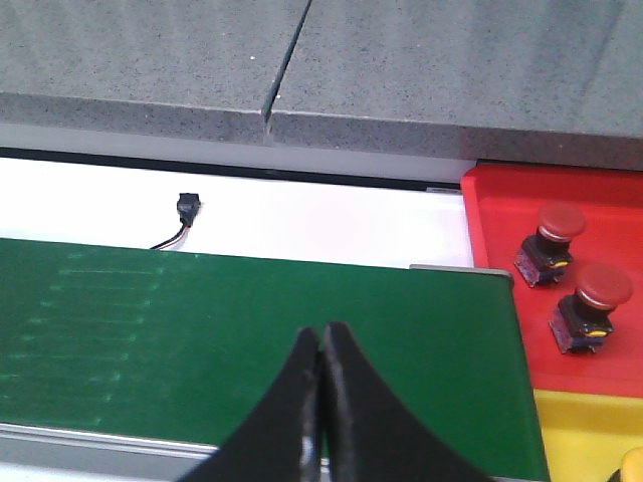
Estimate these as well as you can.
Comparing how far the red tray near (x=502, y=215) and the spot at pixel (x=83, y=387) are from the camera, the nearer is the spot at pixel (x=83, y=387).
Ranking the spot at pixel (x=501, y=435) and the spot at pixel (x=347, y=168) by depth, the farther comes out as the spot at pixel (x=347, y=168).
As for the spot at pixel (x=204, y=248) and the spot at pixel (x=250, y=259), the farther away is the spot at pixel (x=204, y=248).
In this image, the depth of the spot at pixel (x=224, y=274) is roughly 38.1 cm.
From the viewpoint of this photo, the spot at pixel (x=257, y=19) is 64.0 cm away.
The spot at pixel (x=257, y=19) and the red tray near (x=502, y=215) sit about 39.1 cm from each other.
The distance separating the spot at pixel (x=224, y=274) and the spot at pixel (x=83, y=387) is roughly 11.9 cm.
